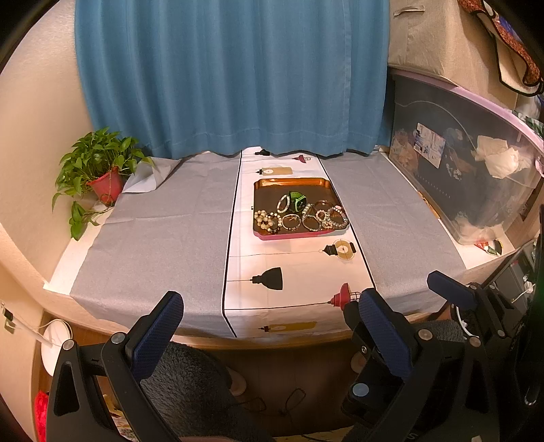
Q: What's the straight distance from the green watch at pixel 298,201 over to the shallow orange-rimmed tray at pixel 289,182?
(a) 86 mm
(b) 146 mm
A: b
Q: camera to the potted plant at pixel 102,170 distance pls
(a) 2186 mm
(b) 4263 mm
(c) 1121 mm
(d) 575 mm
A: d
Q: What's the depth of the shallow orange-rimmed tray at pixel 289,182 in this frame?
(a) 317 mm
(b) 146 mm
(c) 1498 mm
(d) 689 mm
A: d
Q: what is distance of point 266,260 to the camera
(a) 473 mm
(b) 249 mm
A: a
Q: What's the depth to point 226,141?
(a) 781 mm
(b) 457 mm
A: a
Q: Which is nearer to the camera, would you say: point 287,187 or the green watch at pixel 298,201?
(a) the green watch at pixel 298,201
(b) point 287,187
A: a
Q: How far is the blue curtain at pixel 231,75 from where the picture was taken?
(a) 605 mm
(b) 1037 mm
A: a
